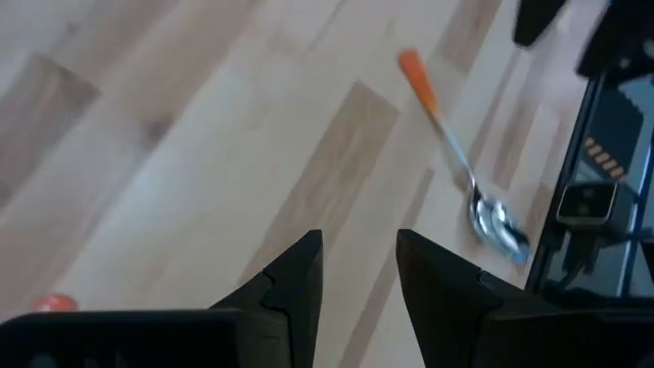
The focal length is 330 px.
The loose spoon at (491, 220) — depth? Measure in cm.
About 28.4 cm.
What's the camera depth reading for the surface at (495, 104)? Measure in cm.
About 31.7 cm.
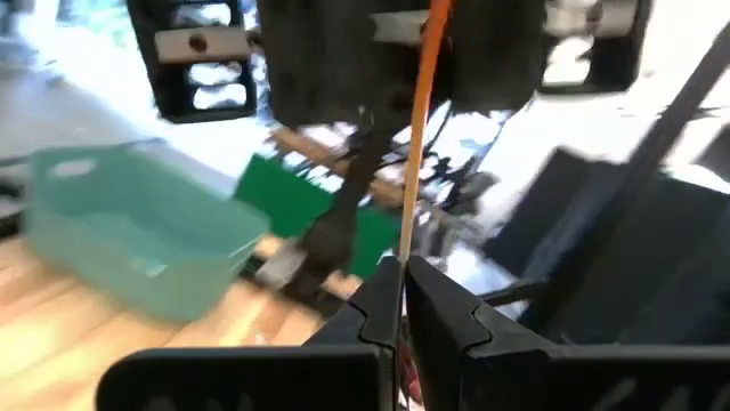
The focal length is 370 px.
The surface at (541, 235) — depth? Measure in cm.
About 384.5 cm.
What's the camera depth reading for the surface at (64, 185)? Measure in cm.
About 48.9 cm.
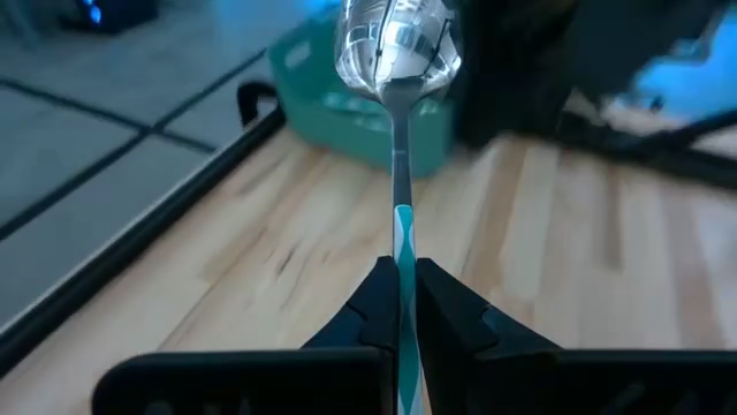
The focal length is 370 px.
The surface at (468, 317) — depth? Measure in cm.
About 6.9 cm.
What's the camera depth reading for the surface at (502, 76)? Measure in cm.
About 16.6 cm.
